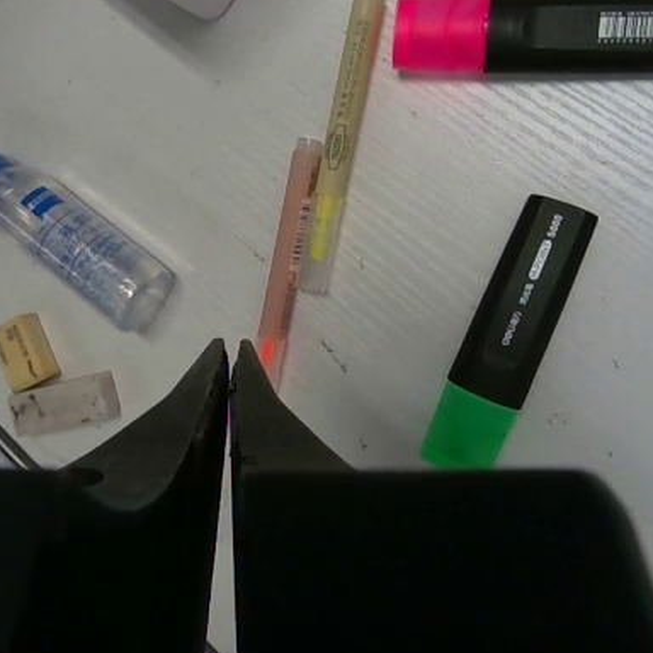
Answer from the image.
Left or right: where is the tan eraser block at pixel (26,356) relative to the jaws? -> left
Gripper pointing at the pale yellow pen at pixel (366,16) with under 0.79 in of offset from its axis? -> no
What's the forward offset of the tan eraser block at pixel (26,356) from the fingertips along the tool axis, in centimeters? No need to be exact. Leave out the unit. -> 9
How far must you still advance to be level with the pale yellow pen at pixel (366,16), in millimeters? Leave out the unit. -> 151
